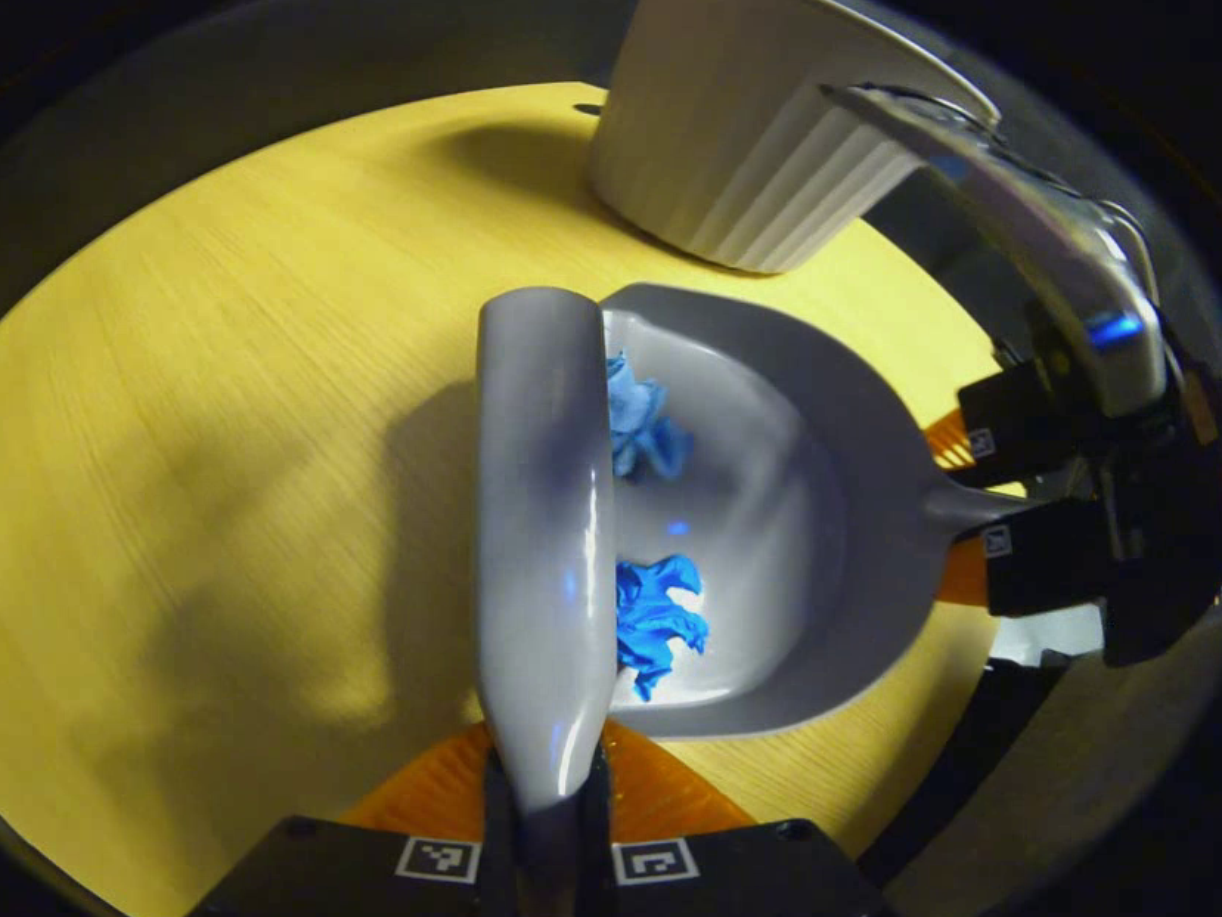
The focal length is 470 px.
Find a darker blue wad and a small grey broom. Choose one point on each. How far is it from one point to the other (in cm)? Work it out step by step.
Darker blue wad: at (656, 617), depth: about 17.4 cm
Small grey broom: at (543, 529), depth: about 10.6 cm
Offset in the image plane: about 5.9 cm
Depth offset = 17.4 - 10.6 = 6.8 cm
Total distance = sqrt(offset in the image plane^2 + depth offset^2) = sqrt(5.9^2 + 6.8^2) = 9.0 cm
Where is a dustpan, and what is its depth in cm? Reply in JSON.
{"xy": [788, 514], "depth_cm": 20.0}
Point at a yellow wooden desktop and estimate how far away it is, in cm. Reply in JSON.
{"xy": [198, 485], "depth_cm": 17.3}
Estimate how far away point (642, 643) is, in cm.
16.8
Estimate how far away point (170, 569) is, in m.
0.161
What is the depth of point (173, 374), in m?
0.179
